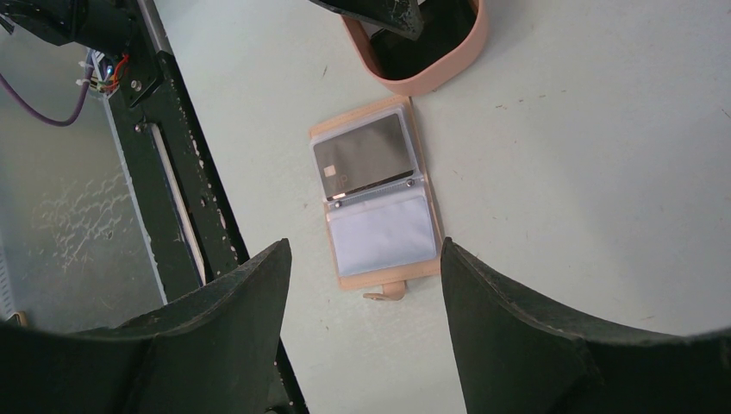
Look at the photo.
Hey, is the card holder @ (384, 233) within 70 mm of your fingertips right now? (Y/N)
N
